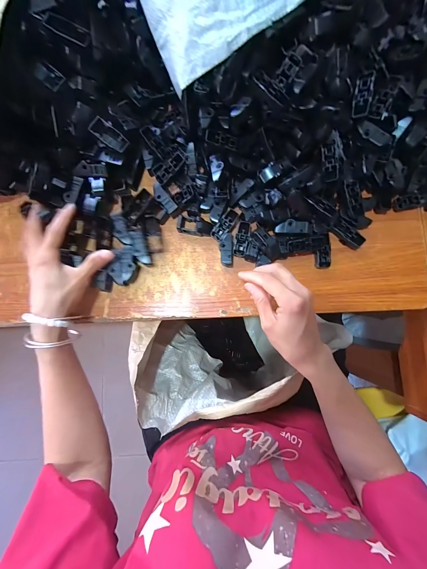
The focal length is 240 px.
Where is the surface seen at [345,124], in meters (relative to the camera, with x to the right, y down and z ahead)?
(0.163, -0.197, 0.294)

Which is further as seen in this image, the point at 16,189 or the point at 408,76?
the point at 16,189

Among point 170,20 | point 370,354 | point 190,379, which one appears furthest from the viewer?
point 370,354

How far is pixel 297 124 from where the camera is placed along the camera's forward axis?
0.950 feet

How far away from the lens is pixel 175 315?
337 millimetres

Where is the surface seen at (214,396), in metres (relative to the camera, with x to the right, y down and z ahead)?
(0.002, 0.178, 0.377)

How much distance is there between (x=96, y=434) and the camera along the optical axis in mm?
313

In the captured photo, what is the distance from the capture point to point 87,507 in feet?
0.790

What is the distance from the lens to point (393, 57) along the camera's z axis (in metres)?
0.274

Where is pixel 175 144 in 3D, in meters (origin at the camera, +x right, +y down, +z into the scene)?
(-0.056, -0.205, 0.350)

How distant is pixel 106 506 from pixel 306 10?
1.926 feet

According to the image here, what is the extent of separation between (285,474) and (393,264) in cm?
32.1

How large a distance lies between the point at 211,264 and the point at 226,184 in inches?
4.37

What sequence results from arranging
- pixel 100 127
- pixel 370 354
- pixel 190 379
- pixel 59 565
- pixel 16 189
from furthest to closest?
pixel 370 354 → pixel 190 379 → pixel 16 189 → pixel 100 127 → pixel 59 565

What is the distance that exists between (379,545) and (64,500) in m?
0.291

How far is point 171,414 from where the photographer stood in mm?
401

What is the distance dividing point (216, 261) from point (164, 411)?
26.7 centimetres

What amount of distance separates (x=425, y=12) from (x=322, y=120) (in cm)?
21.1

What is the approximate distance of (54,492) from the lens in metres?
0.248

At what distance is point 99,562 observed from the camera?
208 millimetres

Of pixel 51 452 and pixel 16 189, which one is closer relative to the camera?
pixel 51 452

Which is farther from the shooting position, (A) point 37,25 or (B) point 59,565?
(A) point 37,25

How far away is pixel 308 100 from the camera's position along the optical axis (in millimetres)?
288
